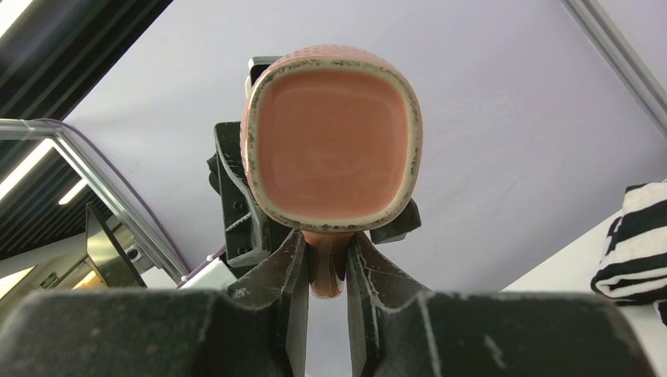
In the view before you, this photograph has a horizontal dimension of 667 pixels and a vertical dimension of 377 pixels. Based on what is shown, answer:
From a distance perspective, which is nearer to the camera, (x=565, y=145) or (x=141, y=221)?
(x=565, y=145)

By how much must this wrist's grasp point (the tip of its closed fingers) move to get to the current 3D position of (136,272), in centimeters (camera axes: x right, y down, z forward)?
(-37.2, 14.3, 49.7)

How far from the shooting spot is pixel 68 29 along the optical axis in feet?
5.220

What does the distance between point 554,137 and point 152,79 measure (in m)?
0.877

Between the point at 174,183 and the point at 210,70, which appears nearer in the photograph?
the point at 210,70

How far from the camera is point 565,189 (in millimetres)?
716

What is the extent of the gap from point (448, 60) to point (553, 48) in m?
0.205

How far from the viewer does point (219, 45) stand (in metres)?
0.731

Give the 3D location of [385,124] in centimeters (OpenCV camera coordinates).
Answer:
(1.5, -1.9, 9.8)

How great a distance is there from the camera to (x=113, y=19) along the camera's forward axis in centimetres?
166.8

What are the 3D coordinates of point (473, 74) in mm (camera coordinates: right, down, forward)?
(291, -238, 696)

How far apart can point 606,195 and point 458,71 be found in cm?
40.8

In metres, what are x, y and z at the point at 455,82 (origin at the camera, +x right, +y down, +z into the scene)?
(0.257, -0.222, 0.702)

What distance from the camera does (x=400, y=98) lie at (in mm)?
96

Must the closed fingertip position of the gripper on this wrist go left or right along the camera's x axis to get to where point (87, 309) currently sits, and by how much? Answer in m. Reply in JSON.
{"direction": "left", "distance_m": 0.022}

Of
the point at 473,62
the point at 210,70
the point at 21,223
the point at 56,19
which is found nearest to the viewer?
the point at 473,62

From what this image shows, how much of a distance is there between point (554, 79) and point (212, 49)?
0.715m

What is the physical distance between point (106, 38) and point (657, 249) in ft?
7.258

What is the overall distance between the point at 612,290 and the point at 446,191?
1.107 feet

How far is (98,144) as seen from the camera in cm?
79.6

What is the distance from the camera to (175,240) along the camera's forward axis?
0.817 m

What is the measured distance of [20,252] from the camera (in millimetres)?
3136

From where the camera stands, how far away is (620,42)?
63.7 centimetres

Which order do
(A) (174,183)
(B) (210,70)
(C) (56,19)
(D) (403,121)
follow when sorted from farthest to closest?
(C) (56,19), (A) (174,183), (B) (210,70), (D) (403,121)

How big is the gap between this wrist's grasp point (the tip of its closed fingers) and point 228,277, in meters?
0.301

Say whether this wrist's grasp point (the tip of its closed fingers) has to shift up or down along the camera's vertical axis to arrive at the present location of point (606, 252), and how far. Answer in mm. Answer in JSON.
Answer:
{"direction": "down", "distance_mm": 88}

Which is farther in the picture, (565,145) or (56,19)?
(56,19)
